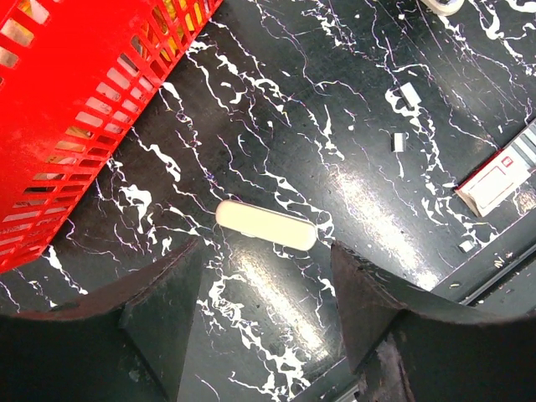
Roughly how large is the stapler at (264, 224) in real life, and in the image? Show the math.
Actual size ≈ 10.5 cm
Edge pixels: (216, 211), (316, 238)
Size in the image = √((316 − 216)² + (238 − 211)²) = 104 px
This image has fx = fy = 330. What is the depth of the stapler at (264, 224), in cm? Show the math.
Distance = focal length × actual size / size in the image = 330 × 10.5 / 104 = 33.3 cm
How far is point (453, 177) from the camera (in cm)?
36.0
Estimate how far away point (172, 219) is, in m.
0.376
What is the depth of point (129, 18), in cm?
24.6
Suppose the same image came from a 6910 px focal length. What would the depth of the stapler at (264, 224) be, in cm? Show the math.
Distance = focal length × actual size / size in the image = 6910 × 10.5 / 104 = 697.6 cm
